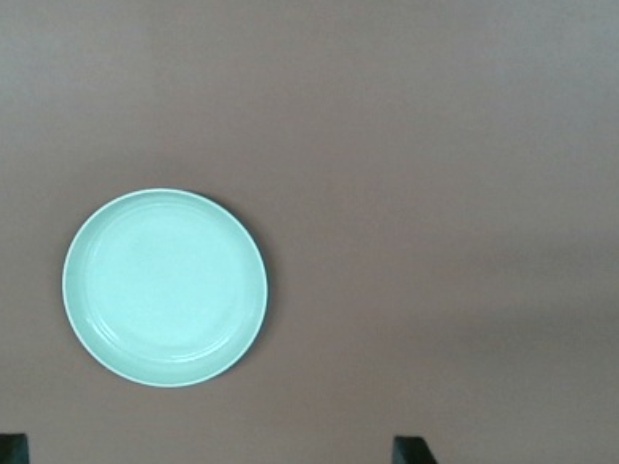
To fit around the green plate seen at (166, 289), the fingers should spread 20.0cm.
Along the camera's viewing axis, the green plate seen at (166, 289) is 61.5cm out.
